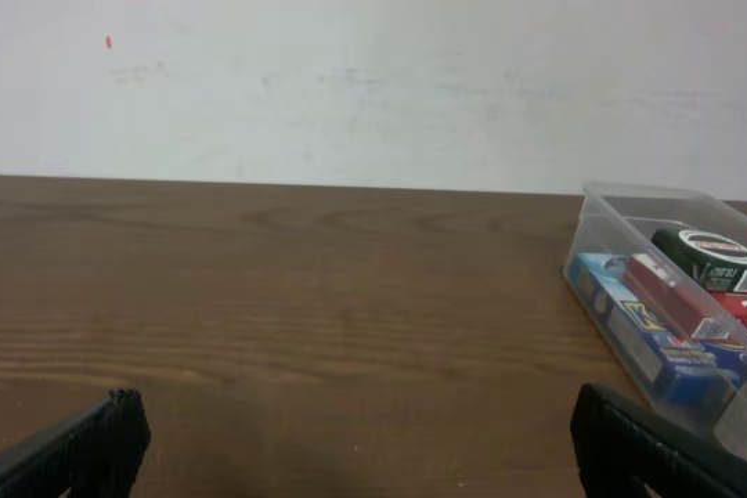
What is the forward (approach-axis) distance from the jaw tips to the dark green Zam-Buk box at (725, 267)? A rough figure will do. Answer in a sentence.
Answer:
Ignoring sideways offset, the dark green Zam-Buk box at (725, 267) is ahead of the fingertips along the tool axis by 22cm.
how far forward along the gripper's pointing direction is the container at (713, 385) relative to the finger tips
A rough figure will do. Answer in a sentence.
Answer:
The approach depth from the fingertips to the container at (713, 385) is about 16cm.
Should the hand be moved left or right to match up with the container at (713, 385)? Answer in a sentence.
Answer:
The container at (713, 385) lies to the gripper's right.
what's the side-to-side gap from the fingers to the dark green Zam-Buk box at (725, 267)
A rough figure will do. Answer in a sentence.
Answer:
Seen from the wrist camera, the dark green Zam-Buk box at (725, 267) is offset from the fingertips by 28cm right.
